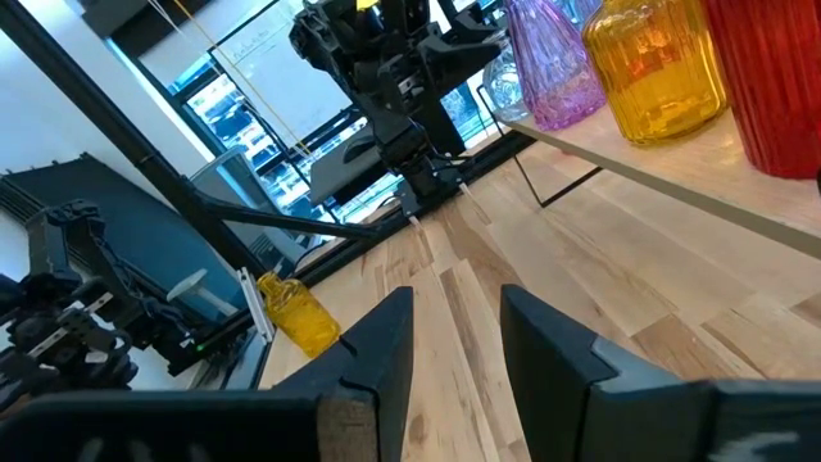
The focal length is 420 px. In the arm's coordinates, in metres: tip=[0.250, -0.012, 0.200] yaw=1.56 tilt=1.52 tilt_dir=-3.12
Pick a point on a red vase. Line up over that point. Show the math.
Red vase: pixel (765, 31)
Spot straight below the gripper: below the image
Error right in the image ~ 0.129 m
Error up in the image ~ 0.070 m
Image right, in the arm's axes = (cos(yaw), sin(yaw)) = (cos(1.56), sin(1.56)) = (0.011, 1.000)
Image up, in the arm's axes = (-sin(yaw), cos(yaw)) = (-1.000, 0.011)
Move = error right * image right + error up * image up = 0.129 * (0.011, 1.000) + 0.070 * (-1.000, 0.011) = (-0.069, 0.130) m
Target = tip + move = (0.250, -0.012) + (-0.069, 0.130) = (0.181, 0.118) m
Length of the move = sqrt((-0.069)**2 + 0.130**2) = 0.147 m
Lined up before moving (within 0.02 m)? 0.147 >= 0.02, so no
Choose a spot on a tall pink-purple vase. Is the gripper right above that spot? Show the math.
Tall pink-purple vase: pixel (562, 91)
Spot straight below the gripper: below the image
Error right in the image ~ 0.101 m
Error up in the image ~ 0.257 m
Image right, in the arm's axes = (cos(yaw), sin(yaw)) = (cos(1.56), sin(1.56)) = (0.011, 1.000)
Image up, in the arm's axes = (-sin(yaw), cos(yaw)) = (-1.000, 0.011)
Move = error right * image right + error up * image up = 0.101 * (0.011, 1.000) + 0.257 * (-1.000, 0.011) = (-0.256, 0.104) m
Target = tip + move = (0.250, -0.012) + (-0.256, 0.104) = (-0.006, 0.092) m
Length of the move = sqrt((-0.256)**2 + 0.104**2) = 0.276 m
Lined up (within 0.02 m)? 0.276 >= 0.02, so no
